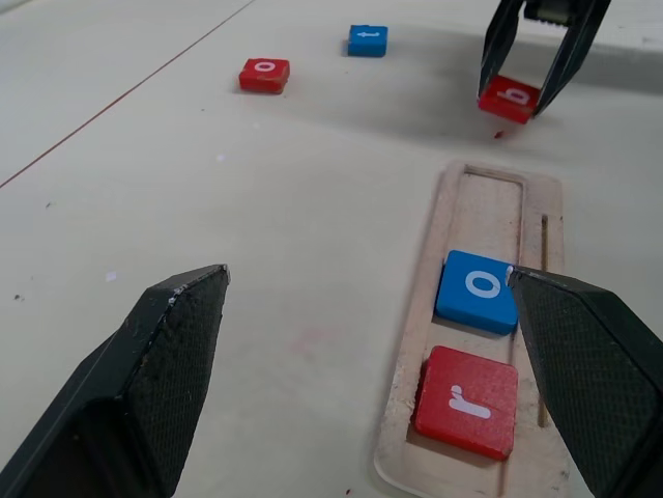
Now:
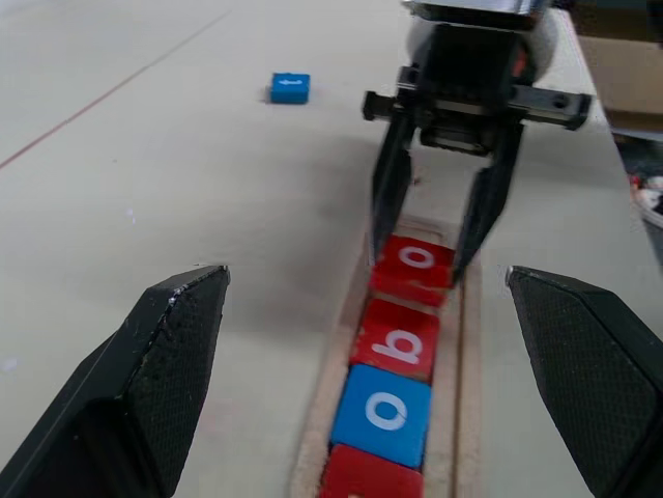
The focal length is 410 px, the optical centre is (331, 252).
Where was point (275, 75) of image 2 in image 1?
[353, 27]
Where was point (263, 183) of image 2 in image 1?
[346, 131]
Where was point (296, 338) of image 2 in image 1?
[385, 275]
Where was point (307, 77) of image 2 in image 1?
[384, 29]
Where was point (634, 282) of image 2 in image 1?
out of view
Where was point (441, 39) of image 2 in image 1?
out of view
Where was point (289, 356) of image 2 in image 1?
[379, 290]
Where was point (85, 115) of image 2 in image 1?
[173, 67]
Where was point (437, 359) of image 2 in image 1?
hidden
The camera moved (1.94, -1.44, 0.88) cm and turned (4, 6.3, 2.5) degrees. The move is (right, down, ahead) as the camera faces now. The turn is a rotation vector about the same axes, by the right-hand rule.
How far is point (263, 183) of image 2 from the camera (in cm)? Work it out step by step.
In image 1: (346, 131)
Lens distortion: small
Without the rotation = (346, 131) rotated by (-4, -6.3, -2.5) degrees = (296, 162)
Shift in x = 296 − 263 = 33 px
Pixels from centre = 296 − 331 = -35 px
Depth = (focal length × move right − pixels from centre × move ahead) / shift = (410 × 1.94 − (-35) × 0.88) / 33 = (795.4 − (-30.8)) / 33 = 826.2 / 33 = 25.0 cm
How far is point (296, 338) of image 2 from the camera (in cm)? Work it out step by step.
In image 1: (385, 275)
Lens distortion: small
Without the rotation = (385, 275) rotated by (-4, -6.3, -2.5) degrees = (341, 302)
Shift in x = 341 − 296 = 45 px
Pixels from centre = 341 − 331 = 10 px
Depth = (focal length × move right − pixels from centre × move ahead) / shift = (410 × 1.94 − 10 × 0.88) / 45 = (795.4 − 8.8) / 45 = 786.6 / 45 = 17.5 cm
